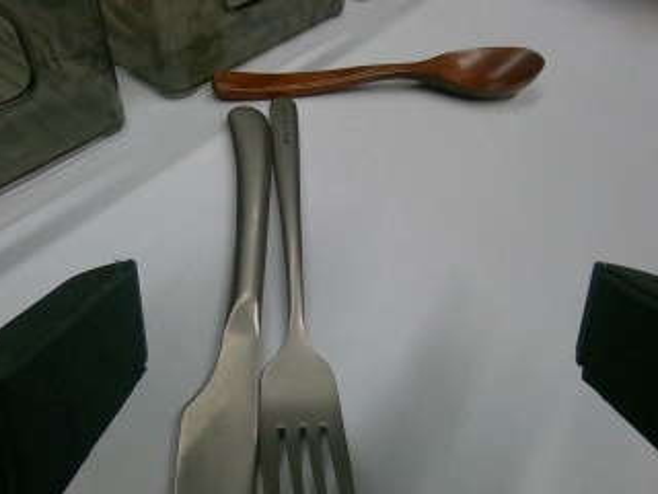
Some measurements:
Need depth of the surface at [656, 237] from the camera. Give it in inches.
7.9 inches

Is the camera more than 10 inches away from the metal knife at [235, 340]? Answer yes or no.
No

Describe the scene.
A metal knife and fork lie side by side on a white surface, with a brown wooden spoon across the top. Dark, see-through containers stand at the upper left. Two dark gripper fingers show at the left and right edges.

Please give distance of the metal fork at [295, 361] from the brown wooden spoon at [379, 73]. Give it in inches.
6.4 inches

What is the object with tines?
A metal fork

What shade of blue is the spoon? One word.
Brown

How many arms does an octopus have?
An octopus has eight arms.

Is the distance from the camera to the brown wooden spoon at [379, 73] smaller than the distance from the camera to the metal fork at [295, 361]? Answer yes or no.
No

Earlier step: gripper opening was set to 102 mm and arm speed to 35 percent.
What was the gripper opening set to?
The gripper opening was set to 102 mm.

